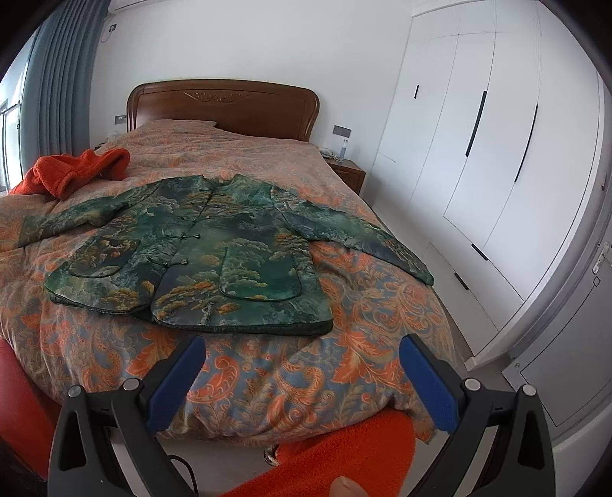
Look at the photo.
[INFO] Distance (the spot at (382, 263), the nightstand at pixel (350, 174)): 1.8 meters
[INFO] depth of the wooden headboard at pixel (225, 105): 1.7 meters
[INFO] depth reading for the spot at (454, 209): 1.4 meters
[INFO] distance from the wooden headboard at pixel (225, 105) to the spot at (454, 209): 2.1 meters
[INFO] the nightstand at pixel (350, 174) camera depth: 2.1 meters
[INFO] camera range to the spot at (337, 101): 1.9 meters
